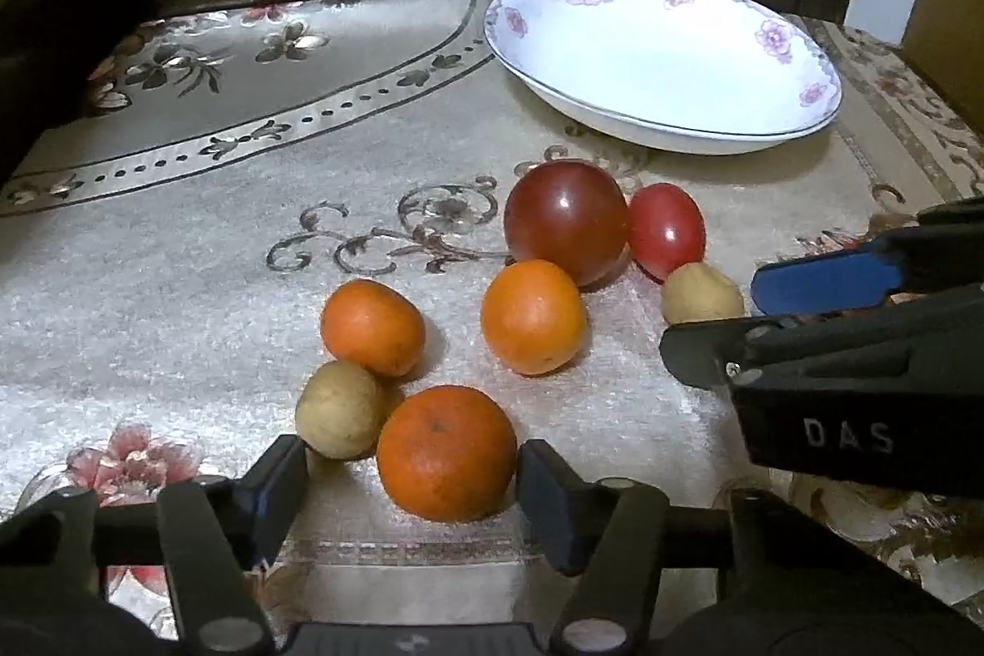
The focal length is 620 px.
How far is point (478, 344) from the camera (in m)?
0.20
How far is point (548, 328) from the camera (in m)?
0.17
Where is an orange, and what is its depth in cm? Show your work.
Position in the image: (449, 444)
Edge pixels: (447, 386), (447, 521)
Apparent size = 521 - 386 = 135 px
Physical size: about 3.3 cm
Distance = focal length * physical size / apparent size = 620 * 3.3 / 135 = 15.2 cm
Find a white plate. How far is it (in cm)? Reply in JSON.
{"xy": [666, 61], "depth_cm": 29.4}
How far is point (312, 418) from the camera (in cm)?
15.6
